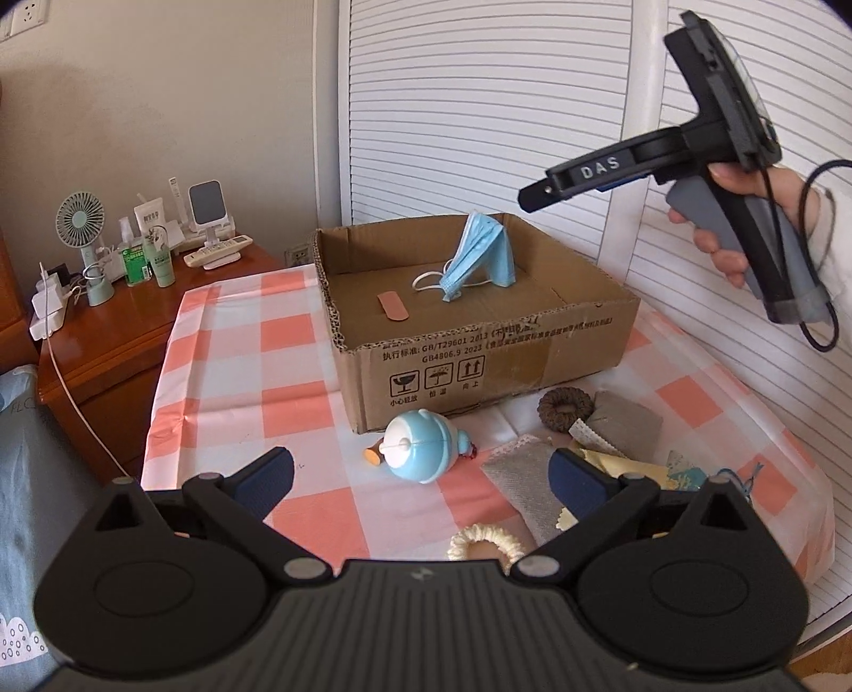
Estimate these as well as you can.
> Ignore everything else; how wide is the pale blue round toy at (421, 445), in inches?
1.8in
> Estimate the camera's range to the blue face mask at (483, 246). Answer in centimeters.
37.9cm
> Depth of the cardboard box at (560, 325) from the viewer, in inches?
11.2in
